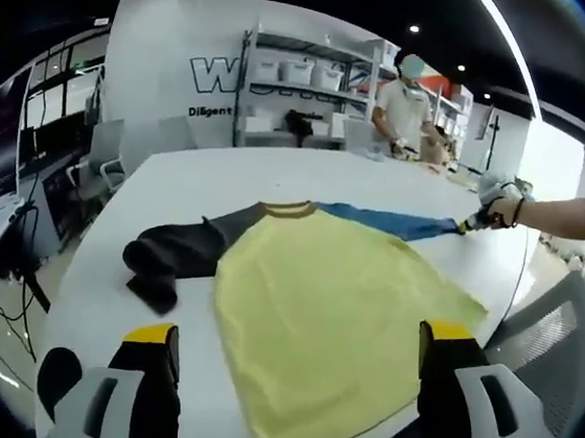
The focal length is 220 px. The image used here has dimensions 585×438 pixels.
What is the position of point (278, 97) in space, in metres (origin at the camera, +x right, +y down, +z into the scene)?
(-0.190, -1.556, 2.529)

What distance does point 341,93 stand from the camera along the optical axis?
7.067 feet

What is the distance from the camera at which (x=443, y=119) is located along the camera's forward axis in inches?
124.12

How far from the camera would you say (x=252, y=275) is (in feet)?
0.949

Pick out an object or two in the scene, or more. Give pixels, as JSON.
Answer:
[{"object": "table", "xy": [96, 280]}]

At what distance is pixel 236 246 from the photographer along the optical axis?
34.0 cm

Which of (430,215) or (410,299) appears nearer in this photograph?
(410,299)

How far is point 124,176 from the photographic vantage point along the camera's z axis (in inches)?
59.33

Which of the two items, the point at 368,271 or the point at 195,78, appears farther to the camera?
the point at 195,78

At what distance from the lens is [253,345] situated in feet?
0.652

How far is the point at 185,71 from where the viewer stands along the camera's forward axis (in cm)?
190.6

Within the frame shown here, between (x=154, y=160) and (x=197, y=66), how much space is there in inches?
77.10

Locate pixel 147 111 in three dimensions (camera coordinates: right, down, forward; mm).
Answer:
(-1628, -1223, 1877)

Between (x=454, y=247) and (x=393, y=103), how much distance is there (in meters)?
1.431

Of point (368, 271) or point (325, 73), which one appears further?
point (325, 73)

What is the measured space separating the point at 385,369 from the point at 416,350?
51 mm

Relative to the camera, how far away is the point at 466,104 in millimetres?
3139

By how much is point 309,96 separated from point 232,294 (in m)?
3.008
